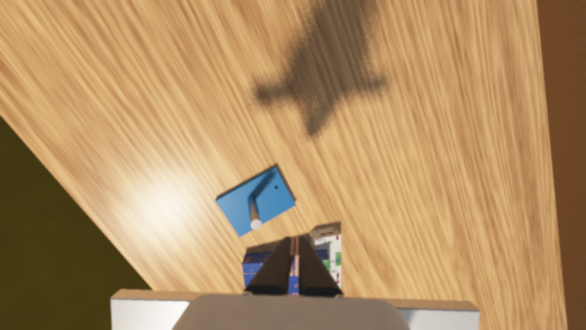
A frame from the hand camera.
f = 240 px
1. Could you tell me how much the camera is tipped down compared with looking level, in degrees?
71 deg
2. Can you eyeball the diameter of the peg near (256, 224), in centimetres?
1.0cm
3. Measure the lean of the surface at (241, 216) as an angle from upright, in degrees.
90 deg
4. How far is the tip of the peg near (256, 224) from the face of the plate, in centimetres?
6.4cm
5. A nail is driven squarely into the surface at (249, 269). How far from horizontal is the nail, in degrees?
76 deg
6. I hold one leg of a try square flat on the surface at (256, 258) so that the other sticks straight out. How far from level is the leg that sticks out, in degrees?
2 deg
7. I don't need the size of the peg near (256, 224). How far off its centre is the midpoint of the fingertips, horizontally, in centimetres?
2.5cm
